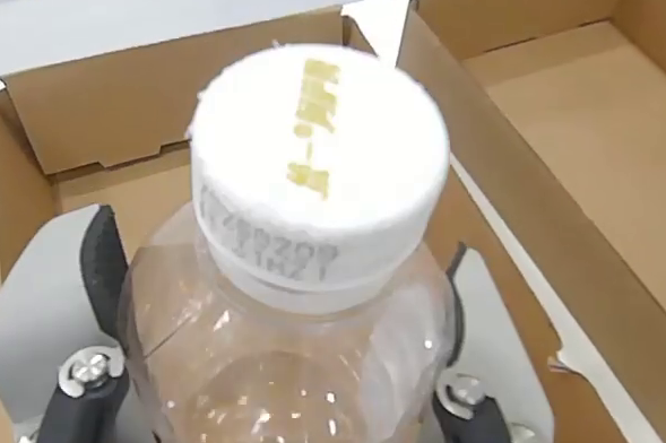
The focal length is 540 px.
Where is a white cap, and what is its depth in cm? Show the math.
Pixel: (319, 154)
Edge pixels: (192, 178), (444, 178)
Span in the image = 444 - 192 = 252 px
Actual span ≈ 3.5 cm
Distance from the camera = focal length * actual span / span in the image = 540 * 3.5 / 252 = 7.5 cm
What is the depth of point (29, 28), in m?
1.635
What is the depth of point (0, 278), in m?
0.235
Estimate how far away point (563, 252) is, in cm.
29.4
